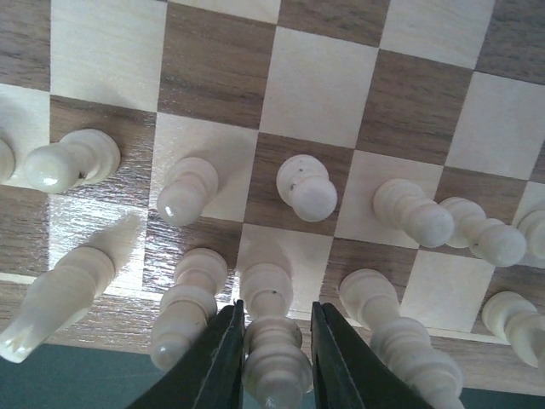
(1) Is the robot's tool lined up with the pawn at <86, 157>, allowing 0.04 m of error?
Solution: No
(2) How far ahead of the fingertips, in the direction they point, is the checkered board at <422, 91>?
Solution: Roughly 3.5 cm
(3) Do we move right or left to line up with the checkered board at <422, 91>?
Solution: Right
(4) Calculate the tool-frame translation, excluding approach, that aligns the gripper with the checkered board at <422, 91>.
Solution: Right: 4.3 cm; up: 5.9 cm
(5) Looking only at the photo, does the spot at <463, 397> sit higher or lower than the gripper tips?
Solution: Lower
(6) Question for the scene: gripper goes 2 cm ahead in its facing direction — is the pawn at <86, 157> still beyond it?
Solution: No
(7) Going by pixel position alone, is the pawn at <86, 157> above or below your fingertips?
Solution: Above
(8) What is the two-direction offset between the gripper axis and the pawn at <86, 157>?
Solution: Left: 5.0 cm; up: 4.6 cm
